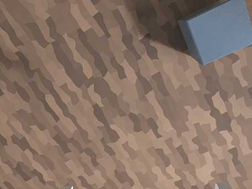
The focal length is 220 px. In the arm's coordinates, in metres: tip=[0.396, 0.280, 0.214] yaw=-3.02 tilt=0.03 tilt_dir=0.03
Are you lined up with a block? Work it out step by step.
Block: pixel (217, 30)
Going straight down, the gripper lands at: (145, 107)
Offset right in the image ~ 0.059 m
Offset up in the image ~ 0.085 m
Image right, in the arm's axes = (cos(yaw), sin(yaw)) = (cos(-3.02), sin(-3.02)) = (-0.993, -0.121)
Image up, in the arm's axes = (-sin(yaw), cos(yaw)) = (0.121, -0.993)
Move = offset right * image right + offset up * image up = 0.059 * (-0.993, -0.121) + 0.085 * (0.121, -0.993) = (-0.048, -0.092) m
Target = tip + move = (0.396, 0.280) + (-0.048, -0.092) = (0.348, 0.188) m
Distance to move = sqrt((-0.048)**2 + (-0.092)**2) = 0.104 m
Lined up (within 0.02 m)? 0.104 >= 0.02, so no
